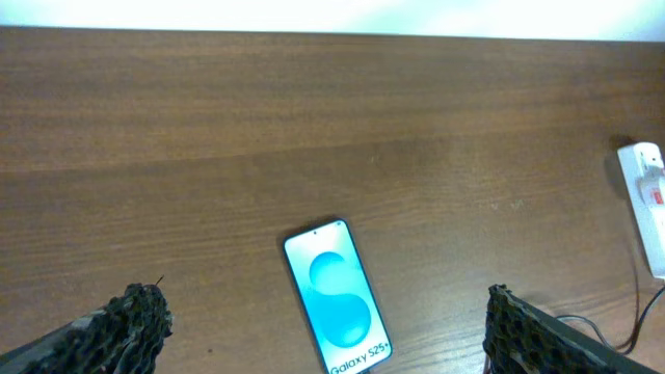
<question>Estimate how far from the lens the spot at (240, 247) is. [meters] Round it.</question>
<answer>about 0.35 m</answer>
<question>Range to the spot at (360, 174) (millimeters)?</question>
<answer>about 403 mm</answer>
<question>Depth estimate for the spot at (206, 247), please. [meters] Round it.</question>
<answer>about 0.34 m</answer>
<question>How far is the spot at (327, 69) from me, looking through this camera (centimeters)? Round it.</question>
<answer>about 42 cm</answer>
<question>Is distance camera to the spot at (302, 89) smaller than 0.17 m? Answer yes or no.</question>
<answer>no</answer>
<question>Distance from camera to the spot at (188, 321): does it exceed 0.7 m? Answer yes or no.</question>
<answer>no</answer>
